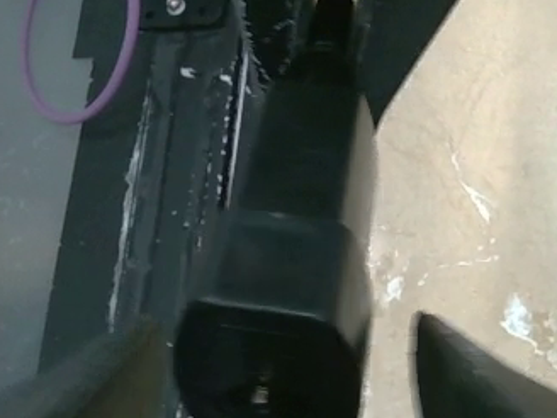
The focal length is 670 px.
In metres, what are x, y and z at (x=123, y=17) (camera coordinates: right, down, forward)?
(-0.112, -0.137, 0.489)

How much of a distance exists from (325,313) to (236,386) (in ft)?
0.056

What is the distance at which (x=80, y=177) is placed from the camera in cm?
46.0

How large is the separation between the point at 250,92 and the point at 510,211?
18.6 centimetres

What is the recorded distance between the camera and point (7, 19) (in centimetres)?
52.6

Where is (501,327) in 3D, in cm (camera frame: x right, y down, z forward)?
(12.1, 6.4, 35.7)

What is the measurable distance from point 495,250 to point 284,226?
0.985 ft

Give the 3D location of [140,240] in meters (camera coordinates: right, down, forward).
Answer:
(-0.089, 0.021, 0.433)

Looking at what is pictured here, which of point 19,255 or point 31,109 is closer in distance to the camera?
point 19,255

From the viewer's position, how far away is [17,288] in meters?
0.449

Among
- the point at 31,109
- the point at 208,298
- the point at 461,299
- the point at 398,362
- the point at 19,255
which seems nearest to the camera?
the point at 208,298

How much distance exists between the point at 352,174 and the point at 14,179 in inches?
16.51

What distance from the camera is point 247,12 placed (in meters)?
0.127

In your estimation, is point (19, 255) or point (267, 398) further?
point (19, 255)

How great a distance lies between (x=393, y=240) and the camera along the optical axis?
390 millimetres

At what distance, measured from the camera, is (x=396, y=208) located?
0.395m

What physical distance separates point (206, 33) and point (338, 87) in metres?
0.365

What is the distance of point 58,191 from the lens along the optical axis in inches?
18.22

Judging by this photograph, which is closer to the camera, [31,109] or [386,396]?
[386,396]

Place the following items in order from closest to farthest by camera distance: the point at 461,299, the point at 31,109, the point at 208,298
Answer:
the point at 208,298
the point at 461,299
the point at 31,109

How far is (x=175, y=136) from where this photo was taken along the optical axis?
0.451 m

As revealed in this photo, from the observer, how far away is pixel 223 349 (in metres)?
0.088

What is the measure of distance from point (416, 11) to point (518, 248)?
276 millimetres
